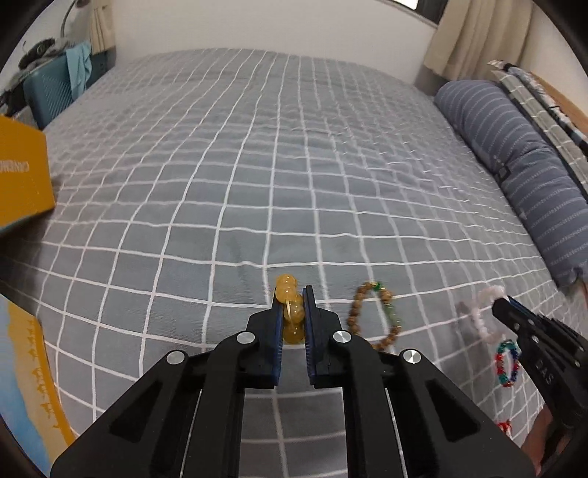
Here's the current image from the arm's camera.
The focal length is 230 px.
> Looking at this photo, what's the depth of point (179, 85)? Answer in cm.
Roughly 48.2 centimeters
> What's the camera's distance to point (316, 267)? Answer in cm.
Roughly 20.1 centimeters
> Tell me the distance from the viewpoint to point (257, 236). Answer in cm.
Roughly 21.3 centimeters
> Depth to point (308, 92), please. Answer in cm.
Roughly 52.2 centimeters
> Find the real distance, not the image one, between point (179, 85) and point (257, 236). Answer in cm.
Roughly 60.5 centimeters
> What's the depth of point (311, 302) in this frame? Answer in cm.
Roughly 10.1 centimeters
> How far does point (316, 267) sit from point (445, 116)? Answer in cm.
Roughly 93.0 centimeters
